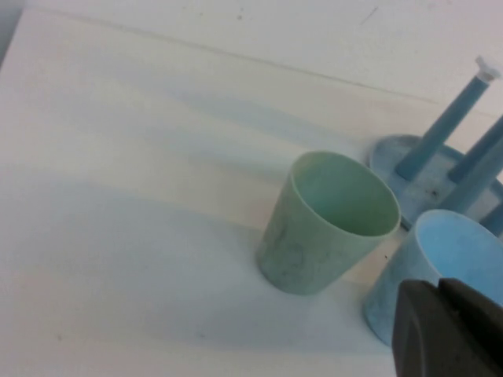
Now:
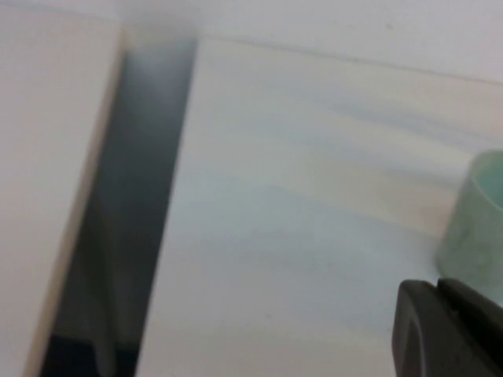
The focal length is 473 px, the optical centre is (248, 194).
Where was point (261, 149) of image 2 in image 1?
[84, 139]
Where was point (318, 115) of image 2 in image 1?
[154, 105]
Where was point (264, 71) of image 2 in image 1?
[96, 51]
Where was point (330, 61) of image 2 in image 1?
[171, 47]
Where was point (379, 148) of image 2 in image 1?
[214, 142]
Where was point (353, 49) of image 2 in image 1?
[196, 37]
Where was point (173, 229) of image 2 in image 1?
out of view
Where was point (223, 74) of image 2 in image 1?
[46, 50]
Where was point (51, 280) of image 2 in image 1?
out of view
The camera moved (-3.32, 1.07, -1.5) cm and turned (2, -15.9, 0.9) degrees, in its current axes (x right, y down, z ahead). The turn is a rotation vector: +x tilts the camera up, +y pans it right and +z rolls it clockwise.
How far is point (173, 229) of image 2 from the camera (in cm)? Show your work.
Same point in image 1: out of view, so can't triangulate
Depth ≈ 33.9 cm
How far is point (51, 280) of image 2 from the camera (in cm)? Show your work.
Same point in image 1: out of view, so can't triangulate
Depth ≈ 30.5 cm
